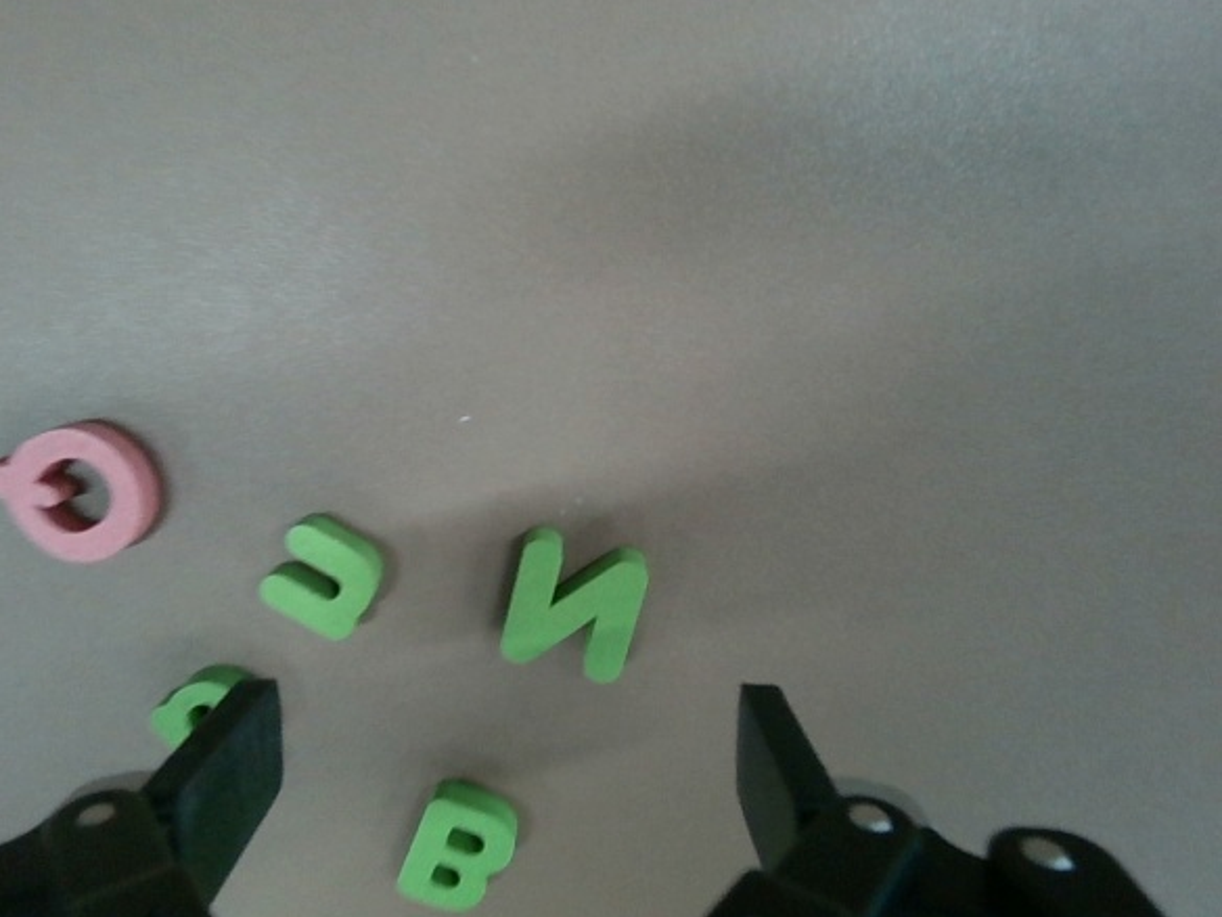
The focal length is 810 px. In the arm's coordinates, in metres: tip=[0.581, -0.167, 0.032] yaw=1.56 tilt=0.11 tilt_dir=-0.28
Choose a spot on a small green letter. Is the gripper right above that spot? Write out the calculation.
Small green letter: pixel (601, 599)
Spot straight below the gripper: (519, 661)
Offset right in the picture ≈ 0.020 m
Offset up in the picture ≈ 0.015 m
Picture right, in the arm's axes = (cos(yaw), sin(yaw)) = (cos(1.56), sin(1.56)) = (0.011, 1.000)
Picture up, in the arm's axes = (-sin(yaw), cos(yaw)) = (-1.000, 0.011)
Move = offset right × picture right + offset up × picture up = 0.020 × (0.011, 1.000) + 0.015 × (-1.000, 0.011) = (-0.015, 0.020) m
New position = tip + move = (0.581, -0.167) + (-0.015, 0.020) = (0.566, -0.147) m
Distance to move = √((-0.015)² + 0.020²) = 0.025 m
Lined up (within 0.02 m)? 0.025 ≥ 0.02, so no
